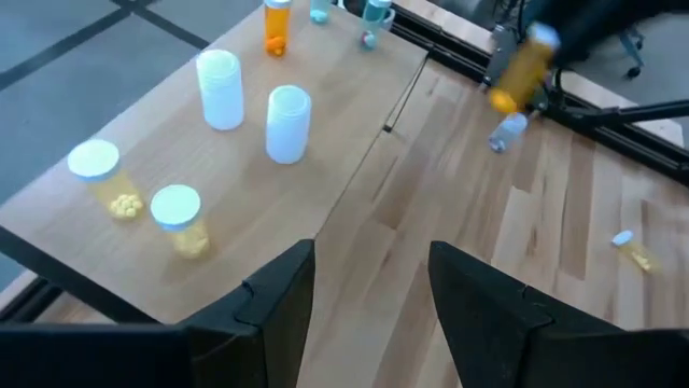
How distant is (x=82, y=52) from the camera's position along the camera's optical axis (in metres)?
1.576

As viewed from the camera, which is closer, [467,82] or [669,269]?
[669,269]

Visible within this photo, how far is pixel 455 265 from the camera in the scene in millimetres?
86

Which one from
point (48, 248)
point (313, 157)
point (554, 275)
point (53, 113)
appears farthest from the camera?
point (53, 113)

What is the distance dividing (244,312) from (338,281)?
35.6cm

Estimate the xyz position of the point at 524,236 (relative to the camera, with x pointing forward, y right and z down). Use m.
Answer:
(0.499, 0.256, 0.057)

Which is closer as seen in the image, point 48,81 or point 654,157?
point 654,157

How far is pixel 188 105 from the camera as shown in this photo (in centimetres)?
31.0

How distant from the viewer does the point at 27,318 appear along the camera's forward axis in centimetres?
32.3

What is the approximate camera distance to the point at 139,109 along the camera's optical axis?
29.7 centimetres

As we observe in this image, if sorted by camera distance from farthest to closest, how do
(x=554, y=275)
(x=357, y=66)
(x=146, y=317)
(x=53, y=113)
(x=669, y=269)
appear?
(x=53, y=113) → (x=669, y=269) → (x=554, y=275) → (x=357, y=66) → (x=146, y=317)

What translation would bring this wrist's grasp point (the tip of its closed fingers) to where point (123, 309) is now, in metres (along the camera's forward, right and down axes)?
(0.081, -0.133, 0.043)

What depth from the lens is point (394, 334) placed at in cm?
39.2

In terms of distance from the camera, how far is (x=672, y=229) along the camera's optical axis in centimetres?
56.8

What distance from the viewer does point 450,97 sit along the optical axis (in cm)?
62.2

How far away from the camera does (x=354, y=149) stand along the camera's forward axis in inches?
12.72

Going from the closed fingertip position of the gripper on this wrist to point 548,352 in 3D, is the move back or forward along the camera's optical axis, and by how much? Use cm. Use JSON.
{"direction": "back", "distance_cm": 5.5}

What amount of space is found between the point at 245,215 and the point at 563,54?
0.954 feet

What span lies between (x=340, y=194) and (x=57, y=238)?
20.2cm

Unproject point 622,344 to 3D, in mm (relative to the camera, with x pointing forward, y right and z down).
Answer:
(42, 33, 18)

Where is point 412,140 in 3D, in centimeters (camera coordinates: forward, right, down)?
(54.9, 10.4, -8.8)

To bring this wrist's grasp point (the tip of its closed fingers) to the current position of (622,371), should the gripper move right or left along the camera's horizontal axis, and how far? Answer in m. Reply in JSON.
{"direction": "right", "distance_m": 0.023}

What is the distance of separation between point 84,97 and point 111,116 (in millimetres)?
162

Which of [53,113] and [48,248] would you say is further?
[53,113]

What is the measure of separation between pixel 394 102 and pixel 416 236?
18.4cm

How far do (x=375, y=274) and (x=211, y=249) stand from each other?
0.739ft

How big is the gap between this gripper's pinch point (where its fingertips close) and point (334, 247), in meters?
0.325
